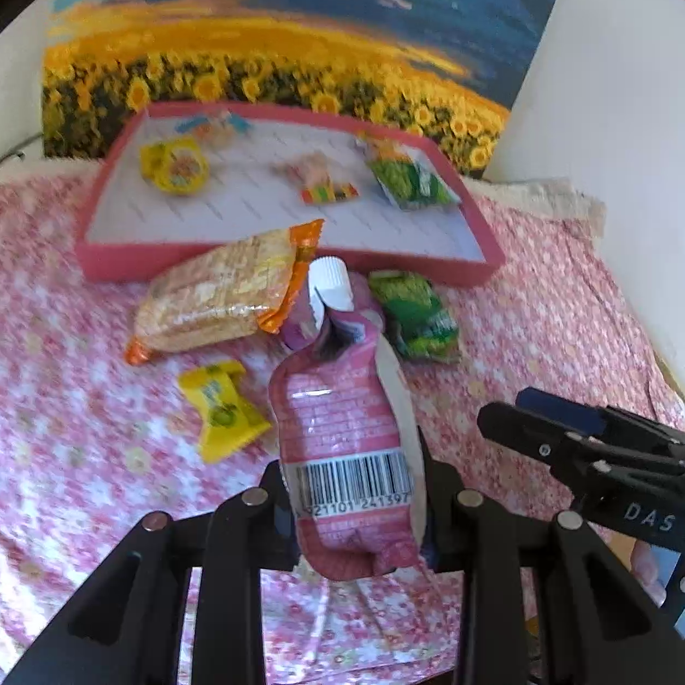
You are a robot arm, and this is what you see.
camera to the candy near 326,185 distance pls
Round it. 22 cm
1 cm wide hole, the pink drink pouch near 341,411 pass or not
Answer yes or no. no
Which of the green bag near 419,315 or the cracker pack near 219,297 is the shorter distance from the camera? the cracker pack
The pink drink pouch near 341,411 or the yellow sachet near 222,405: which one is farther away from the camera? the yellow sachet
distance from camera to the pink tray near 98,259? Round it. 13 cm
